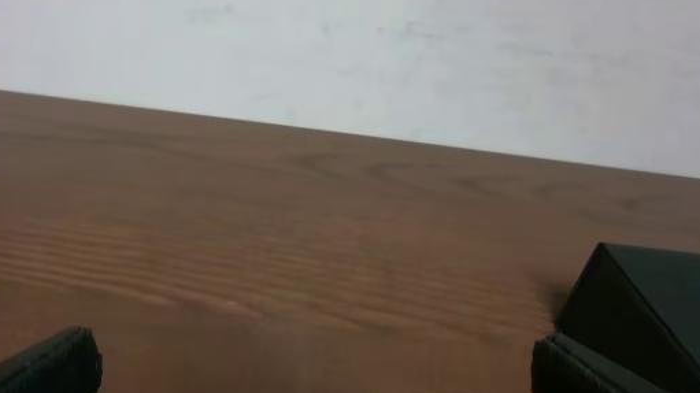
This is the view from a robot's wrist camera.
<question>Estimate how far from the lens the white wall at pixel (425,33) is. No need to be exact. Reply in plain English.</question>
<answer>Its depth is about 544 mm.</answer>
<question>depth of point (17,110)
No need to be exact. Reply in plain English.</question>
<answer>Around 545 mm.</answer>
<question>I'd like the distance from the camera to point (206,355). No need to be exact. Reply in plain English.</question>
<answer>Approximately 284 mm.</answer>
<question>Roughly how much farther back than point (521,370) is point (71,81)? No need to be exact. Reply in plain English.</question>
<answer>Point (71,81) is farther by 268 mm.</answer>
